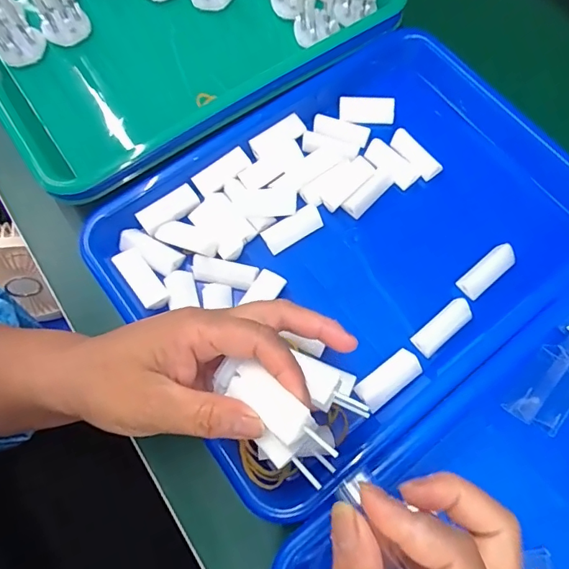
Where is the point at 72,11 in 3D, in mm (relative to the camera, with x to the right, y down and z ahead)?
(-177, -230, 391)

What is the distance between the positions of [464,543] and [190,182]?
29.1cm

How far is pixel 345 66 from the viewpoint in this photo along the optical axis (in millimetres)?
373

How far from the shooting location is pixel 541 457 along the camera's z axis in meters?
0.293

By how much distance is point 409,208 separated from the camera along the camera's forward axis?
0.358 m

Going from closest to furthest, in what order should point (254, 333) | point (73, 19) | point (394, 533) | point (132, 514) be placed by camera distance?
point (394, 533)
point (254, 333)
point (132, 514)
point (73, 19)

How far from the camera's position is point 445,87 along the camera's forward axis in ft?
1.241

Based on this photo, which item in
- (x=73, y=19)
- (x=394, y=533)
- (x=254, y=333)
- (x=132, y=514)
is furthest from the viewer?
(x=73, y=19)

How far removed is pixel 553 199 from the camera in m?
0.347

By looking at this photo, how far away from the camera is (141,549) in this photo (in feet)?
1.088

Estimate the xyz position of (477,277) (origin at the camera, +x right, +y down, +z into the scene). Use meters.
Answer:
(0.142, -0.005, 0.323)

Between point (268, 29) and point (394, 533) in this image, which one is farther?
point (268, 29)

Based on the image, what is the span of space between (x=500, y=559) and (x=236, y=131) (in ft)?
1.029

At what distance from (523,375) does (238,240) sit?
0.219 m

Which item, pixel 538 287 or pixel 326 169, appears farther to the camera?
pixel 326 169

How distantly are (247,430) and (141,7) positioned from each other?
39.2 cm

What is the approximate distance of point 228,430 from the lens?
0.220 m

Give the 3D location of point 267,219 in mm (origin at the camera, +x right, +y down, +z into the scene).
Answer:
(-12, -49, 343)

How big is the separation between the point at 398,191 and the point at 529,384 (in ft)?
0.562

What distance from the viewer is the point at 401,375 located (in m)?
0.301

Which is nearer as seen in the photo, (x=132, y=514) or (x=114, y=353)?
(x=114, y=353)

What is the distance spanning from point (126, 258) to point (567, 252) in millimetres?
320

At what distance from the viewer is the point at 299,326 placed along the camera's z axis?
25.3cm
